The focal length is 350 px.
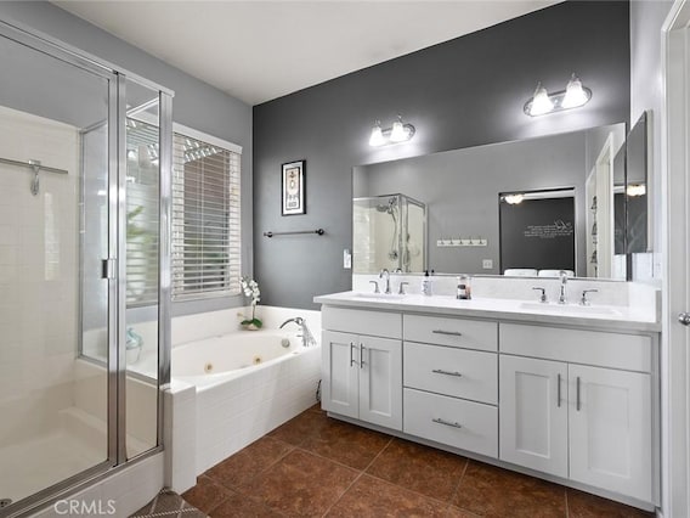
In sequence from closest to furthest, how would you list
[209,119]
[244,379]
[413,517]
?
[413,517] → [244,379] → [209,119]

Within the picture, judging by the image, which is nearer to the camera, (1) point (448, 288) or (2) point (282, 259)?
(1) point (448, 288)

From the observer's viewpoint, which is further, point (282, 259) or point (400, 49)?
point (282, 259)

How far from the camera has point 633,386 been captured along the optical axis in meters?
1.50

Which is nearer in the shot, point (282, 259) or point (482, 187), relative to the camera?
point (482, 187)

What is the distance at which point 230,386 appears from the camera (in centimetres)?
196

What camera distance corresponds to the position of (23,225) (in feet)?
6.03

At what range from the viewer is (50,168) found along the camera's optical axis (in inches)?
75.2

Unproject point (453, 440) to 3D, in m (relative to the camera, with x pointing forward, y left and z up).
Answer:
(1.90, -0.58, -0.97)

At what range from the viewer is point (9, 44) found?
1.55 m

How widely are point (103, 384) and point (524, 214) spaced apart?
2489 mm

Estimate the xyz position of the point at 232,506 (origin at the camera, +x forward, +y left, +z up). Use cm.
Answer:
(156, 50, -110)

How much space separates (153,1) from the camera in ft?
6.82

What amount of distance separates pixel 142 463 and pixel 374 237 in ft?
6.56

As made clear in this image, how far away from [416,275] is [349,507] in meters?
1.52

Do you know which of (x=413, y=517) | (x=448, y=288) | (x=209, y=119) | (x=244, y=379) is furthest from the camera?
(x=209, y=119)

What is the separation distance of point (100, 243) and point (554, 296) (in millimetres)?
2496

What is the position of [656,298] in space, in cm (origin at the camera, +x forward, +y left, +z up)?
(146, -127, -16)

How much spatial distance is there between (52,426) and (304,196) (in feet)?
7.55

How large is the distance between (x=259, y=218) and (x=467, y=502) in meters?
2.77

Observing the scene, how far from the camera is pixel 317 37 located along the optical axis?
96.2 inches

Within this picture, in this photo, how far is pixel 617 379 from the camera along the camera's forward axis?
153 cm

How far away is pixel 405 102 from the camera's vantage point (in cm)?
271
